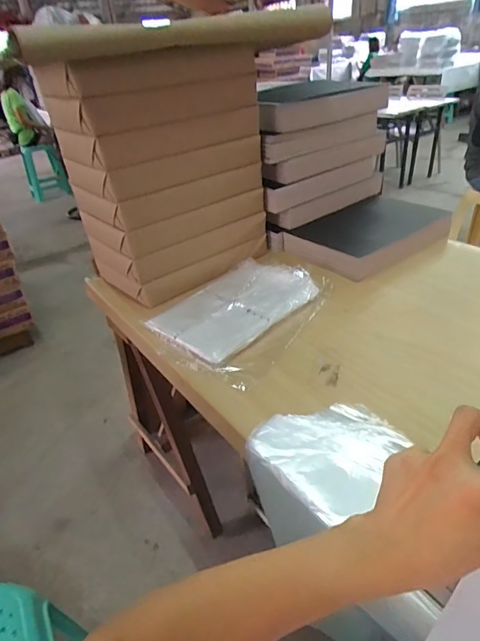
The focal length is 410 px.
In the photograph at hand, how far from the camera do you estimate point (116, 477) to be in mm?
1753

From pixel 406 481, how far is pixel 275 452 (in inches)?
12.72

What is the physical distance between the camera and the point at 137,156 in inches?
33.53

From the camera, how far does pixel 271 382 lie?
73.6cm

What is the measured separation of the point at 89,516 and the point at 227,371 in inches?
47.02

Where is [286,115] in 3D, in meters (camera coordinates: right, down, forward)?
(0.120, -0.530, 1.066)

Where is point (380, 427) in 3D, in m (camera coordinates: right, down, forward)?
(0.207, 0.159, 0.611)

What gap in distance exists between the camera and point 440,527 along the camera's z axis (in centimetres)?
26.4

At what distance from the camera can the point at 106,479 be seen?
5.633 feet

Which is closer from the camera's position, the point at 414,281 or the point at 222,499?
the point at 414,281

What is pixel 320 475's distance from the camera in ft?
1.80

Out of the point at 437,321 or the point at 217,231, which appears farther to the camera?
the point at 217,231

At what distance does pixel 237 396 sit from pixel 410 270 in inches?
24.21

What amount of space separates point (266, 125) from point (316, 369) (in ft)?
2.14

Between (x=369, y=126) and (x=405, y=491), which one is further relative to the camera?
(x=369, y=126)

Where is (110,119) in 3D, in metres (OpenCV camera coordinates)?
(-0.262, -0.404, 0.832)

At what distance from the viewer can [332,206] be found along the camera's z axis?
1.30m

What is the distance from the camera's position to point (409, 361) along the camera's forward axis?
78.1 centimetres

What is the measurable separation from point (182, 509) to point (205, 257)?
1.05 metres

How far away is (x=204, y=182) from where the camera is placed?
3.346 ft

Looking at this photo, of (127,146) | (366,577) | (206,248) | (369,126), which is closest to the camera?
(366,577)

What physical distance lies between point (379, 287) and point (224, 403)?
1.709ft

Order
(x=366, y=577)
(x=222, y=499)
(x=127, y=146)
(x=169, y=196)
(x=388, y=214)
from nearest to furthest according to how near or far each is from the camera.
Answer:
1. (x=366, y=577)
2. (x=127, y=146)
3. (x=169, y=196)
4. (x=388, y=214)
5. (x=222, y=499)
